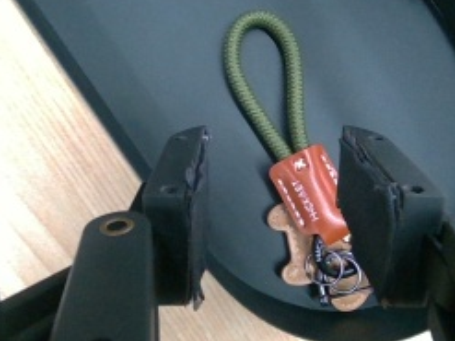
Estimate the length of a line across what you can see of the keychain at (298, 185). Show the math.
Physical size ~ 13.4 cm
Opposite edges: (247, 13), (334, 306)
Apparent size = sqrt((334 - 247)**2 + (306 - 13)**2) = 306 px
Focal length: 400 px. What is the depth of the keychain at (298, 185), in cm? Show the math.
Distance = focal length * physical size / apparent size = 400 * 13.4 / 306 = 17.5 cm
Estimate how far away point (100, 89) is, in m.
0.173
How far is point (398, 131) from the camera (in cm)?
18.4
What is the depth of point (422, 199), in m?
0.071
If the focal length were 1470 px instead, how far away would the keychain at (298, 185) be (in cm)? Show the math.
Distance = focal length * physical size / apparent size = 1470 * 13.4 / 306 = 64.4 cm
